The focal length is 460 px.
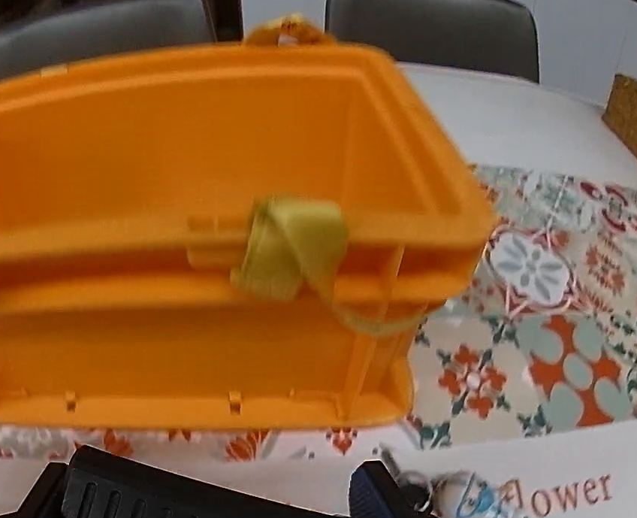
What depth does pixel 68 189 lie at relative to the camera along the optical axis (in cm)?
31.1

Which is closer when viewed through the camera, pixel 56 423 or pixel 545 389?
pixel 56 423

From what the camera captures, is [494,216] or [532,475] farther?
[532,475]

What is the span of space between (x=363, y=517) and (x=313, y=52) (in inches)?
10.37

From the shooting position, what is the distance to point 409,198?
207 millimetres

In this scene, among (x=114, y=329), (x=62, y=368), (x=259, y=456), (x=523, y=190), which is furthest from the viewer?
(x=523, y=190)

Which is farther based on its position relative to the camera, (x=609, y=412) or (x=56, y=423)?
(x=609, y=412)

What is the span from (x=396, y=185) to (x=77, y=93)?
0.208 m

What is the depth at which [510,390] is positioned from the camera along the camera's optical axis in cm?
28.0

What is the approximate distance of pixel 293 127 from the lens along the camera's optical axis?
1.007ft

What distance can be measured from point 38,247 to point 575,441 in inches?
12.40

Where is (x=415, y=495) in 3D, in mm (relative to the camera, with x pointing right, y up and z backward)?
(57, -121, -221)

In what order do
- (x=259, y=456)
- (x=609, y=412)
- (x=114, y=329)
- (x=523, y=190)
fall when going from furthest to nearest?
(x=523, y=190), (x=609, y=412), (x=259, y=456), (x=114, y=329)

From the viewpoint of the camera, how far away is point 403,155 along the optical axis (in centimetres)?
21.2

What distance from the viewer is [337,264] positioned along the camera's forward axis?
0.146m

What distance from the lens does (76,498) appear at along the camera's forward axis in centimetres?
8.0

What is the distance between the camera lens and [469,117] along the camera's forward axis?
56.4cm

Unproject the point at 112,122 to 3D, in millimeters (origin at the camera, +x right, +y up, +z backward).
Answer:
(-132, 97, -282)

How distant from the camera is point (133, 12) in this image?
603mm

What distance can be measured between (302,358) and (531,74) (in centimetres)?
75.2

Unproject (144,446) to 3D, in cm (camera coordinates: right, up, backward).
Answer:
(-9.5, -10.3, -22.9)

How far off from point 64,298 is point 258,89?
18.9 cm

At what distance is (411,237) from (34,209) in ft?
0.989
